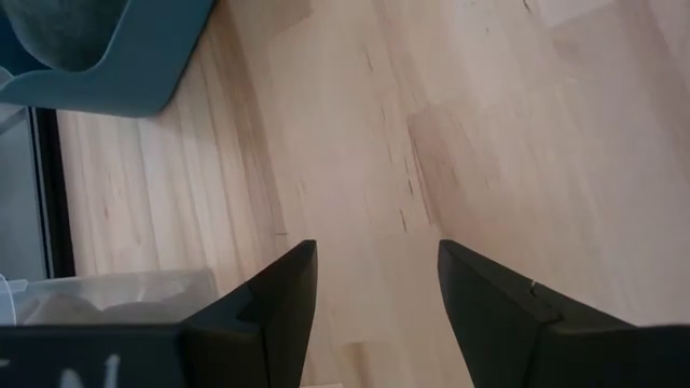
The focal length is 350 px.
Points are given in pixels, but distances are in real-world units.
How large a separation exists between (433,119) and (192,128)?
0.213m

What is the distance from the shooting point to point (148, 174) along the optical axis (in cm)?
33.2

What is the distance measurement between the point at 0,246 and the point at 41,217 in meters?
0.077

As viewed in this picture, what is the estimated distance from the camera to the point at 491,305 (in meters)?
0.073

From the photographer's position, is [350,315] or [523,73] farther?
[350,315]

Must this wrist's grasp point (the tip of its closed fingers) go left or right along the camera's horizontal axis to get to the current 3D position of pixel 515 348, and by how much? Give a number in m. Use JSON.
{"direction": "right", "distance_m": 0.021}

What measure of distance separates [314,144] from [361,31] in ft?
0.288

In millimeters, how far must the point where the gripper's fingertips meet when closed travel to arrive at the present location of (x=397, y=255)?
124

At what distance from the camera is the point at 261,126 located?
11.05 inches

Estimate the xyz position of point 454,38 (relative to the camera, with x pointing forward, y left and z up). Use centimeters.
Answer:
(22.3, -6.8, 10.2)

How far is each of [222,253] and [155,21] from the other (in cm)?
18.0

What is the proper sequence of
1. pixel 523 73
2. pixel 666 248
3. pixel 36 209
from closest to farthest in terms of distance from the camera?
pixel 666 248, pixel 523 73, pixel 36 209

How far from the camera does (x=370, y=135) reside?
9.55 inches

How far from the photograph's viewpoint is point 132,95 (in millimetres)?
263

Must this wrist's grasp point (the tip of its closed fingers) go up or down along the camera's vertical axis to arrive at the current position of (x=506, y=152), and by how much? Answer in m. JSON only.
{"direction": "up", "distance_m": 0.046}

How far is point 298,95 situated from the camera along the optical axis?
268mm

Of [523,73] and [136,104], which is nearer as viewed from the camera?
[523,73]

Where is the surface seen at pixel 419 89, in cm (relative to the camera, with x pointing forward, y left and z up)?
(23.0, -4.8, 7.1)

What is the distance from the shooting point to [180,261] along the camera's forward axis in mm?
308

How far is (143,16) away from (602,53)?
0.285m

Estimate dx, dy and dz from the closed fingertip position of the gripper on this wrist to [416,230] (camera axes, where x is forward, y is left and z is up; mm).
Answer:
(116, -34, -2)

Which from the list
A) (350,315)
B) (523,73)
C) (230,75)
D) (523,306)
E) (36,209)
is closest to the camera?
(523,306)

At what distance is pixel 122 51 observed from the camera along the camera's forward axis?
233 mm

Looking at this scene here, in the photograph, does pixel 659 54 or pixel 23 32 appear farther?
pixel 23 32

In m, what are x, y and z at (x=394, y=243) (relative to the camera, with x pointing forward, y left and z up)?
(0.231, -0.030, -0.030)

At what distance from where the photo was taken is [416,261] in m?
0.224

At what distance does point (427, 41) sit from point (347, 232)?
13.9 cm
